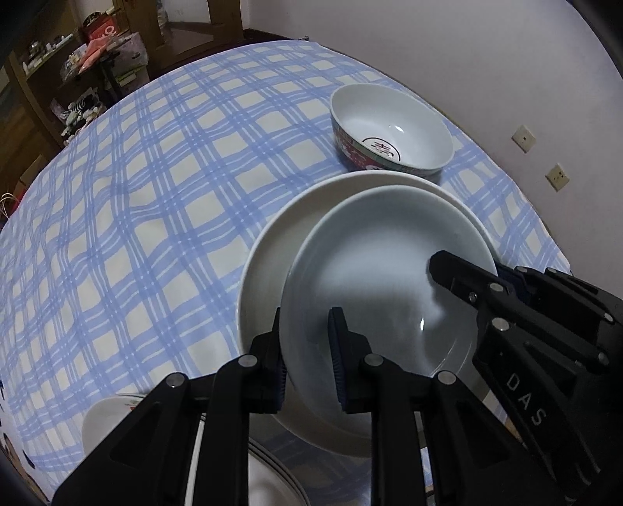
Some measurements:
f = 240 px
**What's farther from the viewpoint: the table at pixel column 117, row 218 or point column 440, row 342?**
That would be the table at pixel column 117, row 218.

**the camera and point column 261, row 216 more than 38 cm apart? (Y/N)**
N

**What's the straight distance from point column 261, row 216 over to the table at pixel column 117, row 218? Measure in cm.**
Estimated: 14.5 cm.

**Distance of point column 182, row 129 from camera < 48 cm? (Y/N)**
Y

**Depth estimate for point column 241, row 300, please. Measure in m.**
0.118 m or so.

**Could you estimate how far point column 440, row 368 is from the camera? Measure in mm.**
Point column 440, row 368 sits about 115 mm away.

